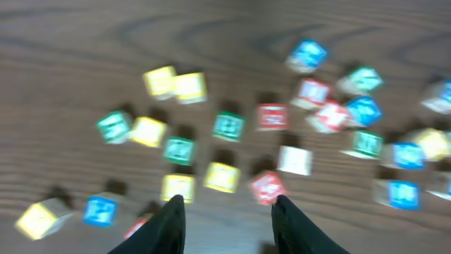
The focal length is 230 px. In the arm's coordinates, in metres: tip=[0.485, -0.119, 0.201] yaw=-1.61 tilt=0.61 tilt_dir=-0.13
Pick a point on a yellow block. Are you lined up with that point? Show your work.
Yellow block: at (36, 221)
Where the gripper would land, going straight down: (216, 177)
Gap right in the image: about -0.203 m
Gap up in the image: about -0.050 m
Image right, in the arm's axes = (cos(yaw), sin(yaw)) = (cos(-1.61), sin(-1.61)) = (-0.039, -0.999)
Image up, in the arm's axes = (-sin(yaw), cos(yaw)) = (0.999, -0.039)
Move = gap right * image right + gap up * image up = -0.203 * (-0.039, -0.999) + (-0.050) * (0.999, -0.039) = (-0.042, 0.205) m
Target = tip + move = (0.485, -0.119) + (-0.042, 0.205) = (0.443, 0.086) m
Length of the move = sqrt((-0.042)^2 + 0.205^2) = 0.209 m
Lined up (within 0.02 m)? 0.209 >= 0.02, so no
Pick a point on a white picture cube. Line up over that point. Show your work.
White picture cube: at (294, 157)
Where the gripper would land, going straight down: (216, 177)
Gap right in the image: about 0.095 m
Gap up in the image: about 0.024 m
Image right, in the arm's axes = (cos(yaw), sin(yaw)) = (cos(-1.61), sin(-1.61)) = (-0.039, -0.999)
Image up, in the arm's axes = (-sin(yaw), cos(yaw)) = (0.999, -0.039)
Move = gap right * image right + gap up * image up = 0.095 * (-0.039, -0.999) + 0.024 * (0.999, -0.039) = (0.020, -0.096) m
Target = tip + move = (0.485, -0.119) + (0.020, -0.096) = (0.505, -0.215) m
Length of the move = sqrt(0.020^2 + (-0.096)^2) = 0.098 m
Lined up already (within 0.02 m)? 0.098 >= 0.02, so no
